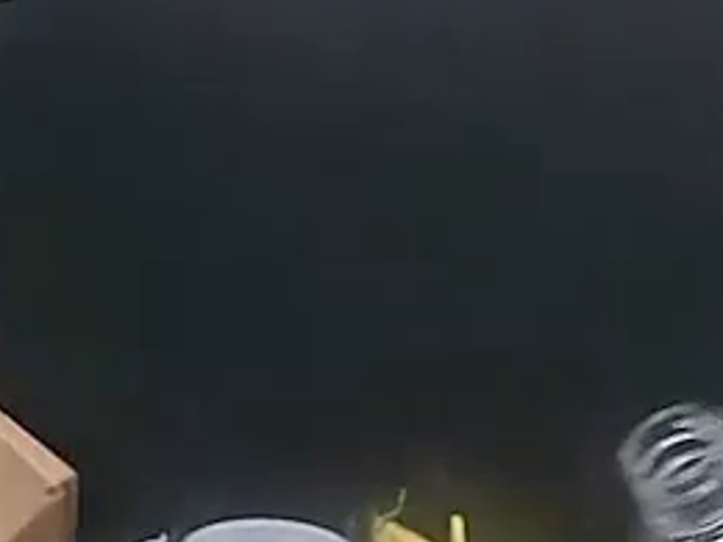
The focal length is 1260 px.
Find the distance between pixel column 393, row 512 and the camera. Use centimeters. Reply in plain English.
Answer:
Around 38 centimeters.
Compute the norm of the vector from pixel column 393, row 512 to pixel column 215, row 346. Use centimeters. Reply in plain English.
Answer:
Roughly 8 centimeters.
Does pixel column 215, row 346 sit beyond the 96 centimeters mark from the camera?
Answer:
no
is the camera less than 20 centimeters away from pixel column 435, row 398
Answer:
no
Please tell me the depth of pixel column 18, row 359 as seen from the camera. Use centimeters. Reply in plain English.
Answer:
About 40 centimeters from the camera.
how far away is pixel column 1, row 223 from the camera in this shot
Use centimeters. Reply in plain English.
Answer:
Roughly 44 centimeters.
